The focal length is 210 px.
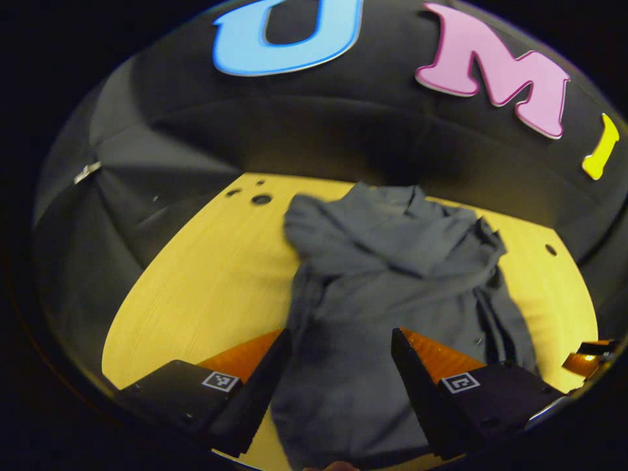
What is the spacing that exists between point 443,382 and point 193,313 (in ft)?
1.024

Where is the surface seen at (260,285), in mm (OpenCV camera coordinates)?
(-81, 82, 294)

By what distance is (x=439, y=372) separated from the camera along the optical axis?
0.066m

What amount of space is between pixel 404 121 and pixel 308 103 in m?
0.194

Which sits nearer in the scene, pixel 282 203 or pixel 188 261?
pixel 188 261

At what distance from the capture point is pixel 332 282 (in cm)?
27.8

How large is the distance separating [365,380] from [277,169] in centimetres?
57.7

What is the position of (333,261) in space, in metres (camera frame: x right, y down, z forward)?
(0.027, 0.042, 0.294)

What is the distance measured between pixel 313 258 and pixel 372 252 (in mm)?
91

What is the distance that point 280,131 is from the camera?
0.426 meters

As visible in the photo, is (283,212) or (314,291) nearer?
(314,291)

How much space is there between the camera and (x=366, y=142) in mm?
400

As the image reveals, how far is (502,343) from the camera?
0.519ft

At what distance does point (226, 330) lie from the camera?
0.235m

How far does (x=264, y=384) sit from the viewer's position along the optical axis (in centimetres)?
7.9

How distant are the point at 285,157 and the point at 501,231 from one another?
612mm

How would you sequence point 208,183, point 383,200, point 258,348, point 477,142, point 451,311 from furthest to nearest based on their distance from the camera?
point 208,183 > point 383,200 > point 477,142 > point 451,311 > point 258,348

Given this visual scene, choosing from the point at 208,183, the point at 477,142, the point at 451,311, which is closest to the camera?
the point at 451,311

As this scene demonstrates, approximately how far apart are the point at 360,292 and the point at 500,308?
22.5cm

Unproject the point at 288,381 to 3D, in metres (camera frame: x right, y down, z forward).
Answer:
(-0.035, 0.178, 0.175)

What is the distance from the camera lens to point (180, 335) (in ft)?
0.724

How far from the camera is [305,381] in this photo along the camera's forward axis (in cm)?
17.6

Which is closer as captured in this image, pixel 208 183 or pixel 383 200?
pixel 383 200
